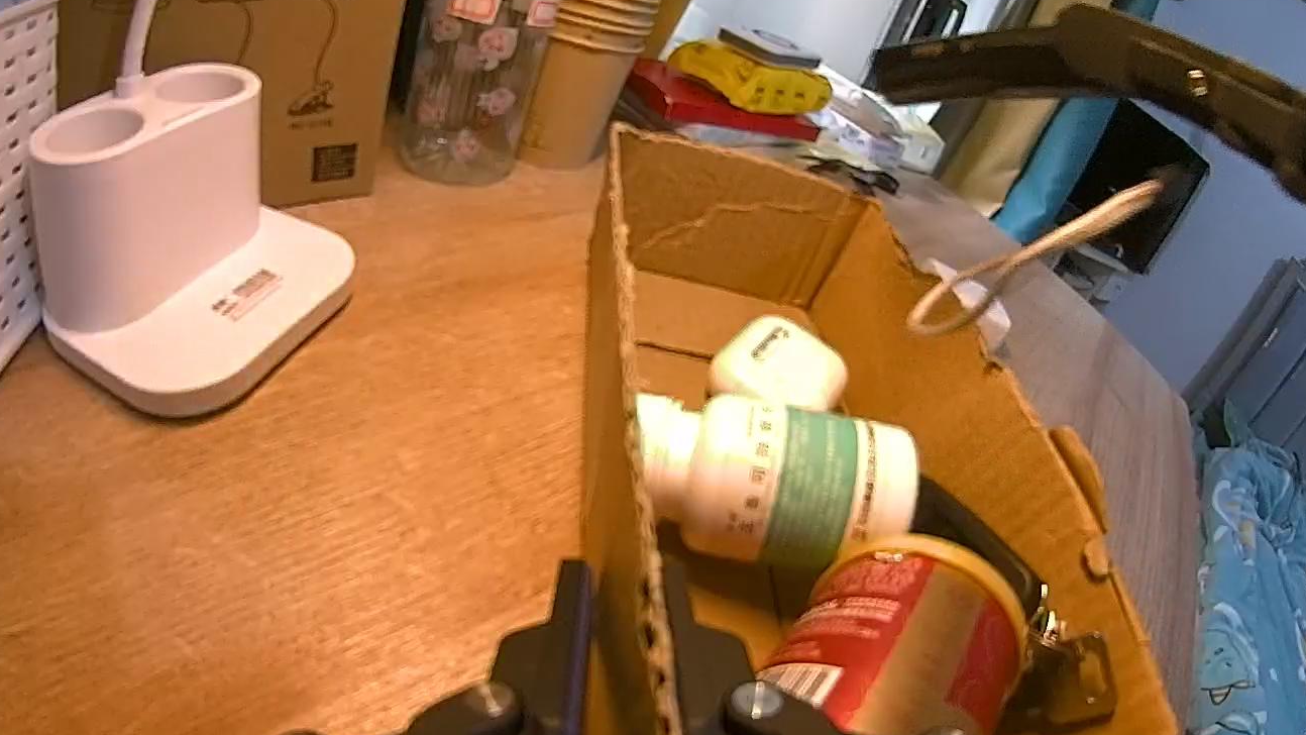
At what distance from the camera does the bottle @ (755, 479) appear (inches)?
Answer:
It's about 5.5 in away.
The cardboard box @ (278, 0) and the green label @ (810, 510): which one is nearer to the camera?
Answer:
the green label
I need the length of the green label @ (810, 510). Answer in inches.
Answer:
I'd guess 1.5 in.
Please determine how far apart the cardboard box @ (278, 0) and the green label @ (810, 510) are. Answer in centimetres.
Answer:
It comes to 25.1 cm.
